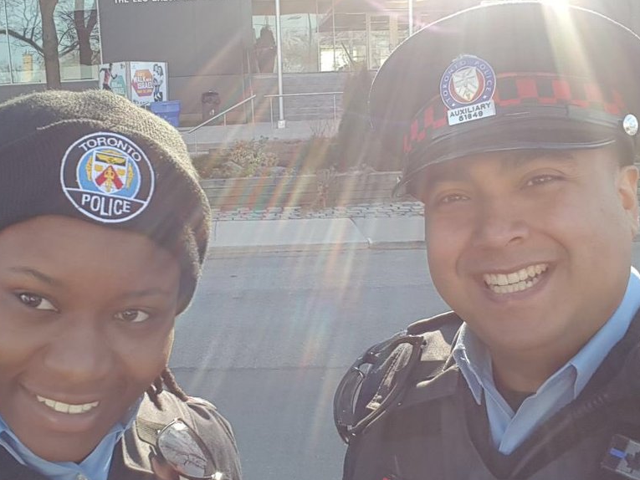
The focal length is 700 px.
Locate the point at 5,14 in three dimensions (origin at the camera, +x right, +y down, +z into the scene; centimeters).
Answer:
(-1068, -765, 2328)

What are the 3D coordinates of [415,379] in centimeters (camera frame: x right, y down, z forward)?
(21, 31, 159)

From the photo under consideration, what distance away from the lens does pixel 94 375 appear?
1.29 m

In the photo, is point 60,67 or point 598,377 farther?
point 60,67

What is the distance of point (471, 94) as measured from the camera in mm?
1489

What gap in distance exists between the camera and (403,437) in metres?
1.49

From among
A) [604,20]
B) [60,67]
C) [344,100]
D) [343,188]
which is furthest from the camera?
[60,67]

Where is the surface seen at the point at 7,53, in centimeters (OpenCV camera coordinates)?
(-1076, -640, 2363)

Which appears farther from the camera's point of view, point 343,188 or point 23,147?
point 343,188

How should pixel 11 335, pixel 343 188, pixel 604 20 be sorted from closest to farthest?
pixel 11 335 < pixel 604 20 < pixel 343 188

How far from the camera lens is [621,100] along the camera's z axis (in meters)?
1.52

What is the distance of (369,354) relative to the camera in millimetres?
1763

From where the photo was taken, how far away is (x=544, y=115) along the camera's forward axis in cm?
140

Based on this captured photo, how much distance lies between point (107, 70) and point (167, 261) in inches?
651

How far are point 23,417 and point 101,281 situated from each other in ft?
1.02

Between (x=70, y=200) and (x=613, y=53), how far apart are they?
1.18 m

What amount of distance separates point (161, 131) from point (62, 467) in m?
0.69

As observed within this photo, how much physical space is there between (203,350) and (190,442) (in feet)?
13.7

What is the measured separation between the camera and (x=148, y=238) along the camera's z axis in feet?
4.41

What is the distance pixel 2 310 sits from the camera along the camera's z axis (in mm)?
1266

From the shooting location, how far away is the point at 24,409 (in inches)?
51.8

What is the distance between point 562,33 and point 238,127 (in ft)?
60.6

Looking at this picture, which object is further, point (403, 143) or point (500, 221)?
point (403, 143)
